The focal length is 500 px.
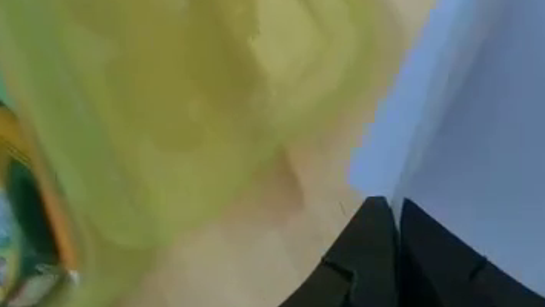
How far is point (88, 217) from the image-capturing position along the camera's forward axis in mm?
212

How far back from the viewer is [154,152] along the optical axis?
0.798 feet

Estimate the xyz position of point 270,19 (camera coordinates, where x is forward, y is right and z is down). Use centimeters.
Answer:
(20.3, 0.0, -5.5)

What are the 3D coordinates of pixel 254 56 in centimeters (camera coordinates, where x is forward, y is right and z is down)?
(20.8, -0.7, -4.0)

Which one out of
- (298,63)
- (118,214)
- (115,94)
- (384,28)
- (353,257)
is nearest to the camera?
(353,257)

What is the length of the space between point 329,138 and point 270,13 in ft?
0.189

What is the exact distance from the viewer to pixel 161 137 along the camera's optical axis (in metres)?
0.240

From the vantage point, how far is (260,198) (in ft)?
0.686

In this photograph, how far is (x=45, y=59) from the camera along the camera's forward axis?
0.817ft

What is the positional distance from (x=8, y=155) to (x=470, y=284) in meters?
0.270

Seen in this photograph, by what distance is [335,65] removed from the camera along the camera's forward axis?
18.7cm

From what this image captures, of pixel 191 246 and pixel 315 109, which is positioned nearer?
pixel 315 109

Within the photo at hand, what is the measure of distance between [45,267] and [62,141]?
0.225 ft

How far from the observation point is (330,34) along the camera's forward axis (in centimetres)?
18.7

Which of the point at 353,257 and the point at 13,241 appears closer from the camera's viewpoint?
the point at 353,257

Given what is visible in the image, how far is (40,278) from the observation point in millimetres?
259

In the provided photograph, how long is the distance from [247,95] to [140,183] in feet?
0.218

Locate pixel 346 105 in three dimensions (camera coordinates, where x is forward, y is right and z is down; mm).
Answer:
(185, 28, -18)

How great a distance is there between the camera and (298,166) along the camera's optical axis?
197 mm

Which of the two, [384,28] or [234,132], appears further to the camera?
[234,132]

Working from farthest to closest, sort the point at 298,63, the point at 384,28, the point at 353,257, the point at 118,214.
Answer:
the point at 118,214, the point at 298,63, the point at 384,28, the point at 353,257

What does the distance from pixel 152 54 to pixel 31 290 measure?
13.0 cm

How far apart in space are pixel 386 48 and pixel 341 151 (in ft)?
0.136
